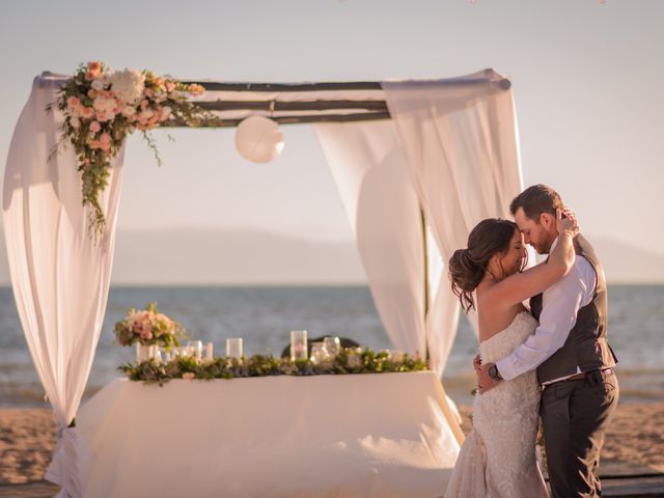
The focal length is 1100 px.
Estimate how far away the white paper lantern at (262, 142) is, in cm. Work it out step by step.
Opposite edges: (234, 139), (283, 139)
Physical size ≈ 30.7 cm
Size in the image = 283 - 234 = 49 px
Depth = focal length × physical size / size in the image = 1100 × 30.7 / 49 = 689.2 cm
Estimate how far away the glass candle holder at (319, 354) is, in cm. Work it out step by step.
Opposite edges: (318, 342), (318, 363)
Physical size ≈ 13.1 cm
Size in the image = 363 - 342 = 21 px
Depth = focal length × physical size / size in the image = 1100 × 13.1 / 21 = 686.2 cm
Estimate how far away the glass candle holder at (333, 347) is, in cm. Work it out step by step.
Opposite edges: (332, 337), (332, 357)
Physical size ≈ 12.5 cm
Size in the image = 357 - 337 = 20 px
Depth = focal length × physical size / size in the image = 1100 × 12.5 / 20 = 687.5 cm
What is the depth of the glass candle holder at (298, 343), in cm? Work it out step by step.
Opposite edges: (298, 330), (298, 360)
Physical size ≈ 18.1 cm
Size in the image = 360 - 330 = 30 px
Depth = focal length × physical size / size in the image = 1100 × 18.1 / 30 = 663.7 cm
